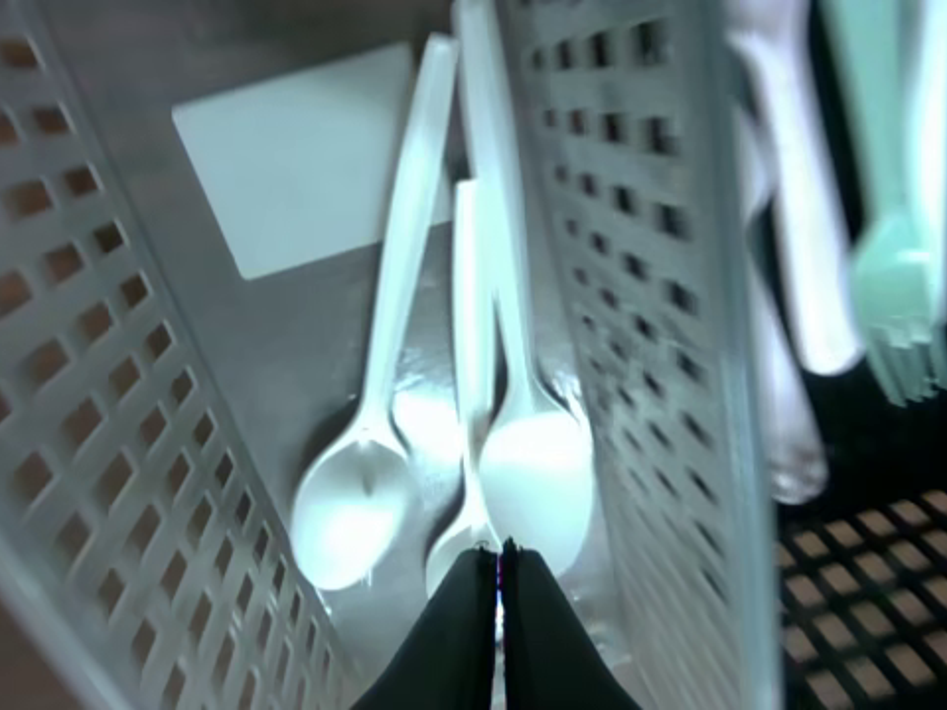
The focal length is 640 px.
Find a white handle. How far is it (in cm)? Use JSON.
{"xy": [809, 225], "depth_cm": 18.4}
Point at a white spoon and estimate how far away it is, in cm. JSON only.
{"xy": [792, 434], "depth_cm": 21.8}
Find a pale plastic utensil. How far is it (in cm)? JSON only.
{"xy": [358, 490], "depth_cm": 20.3}
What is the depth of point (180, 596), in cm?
13.9
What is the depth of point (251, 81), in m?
0.155
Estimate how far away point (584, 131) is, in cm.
13.5
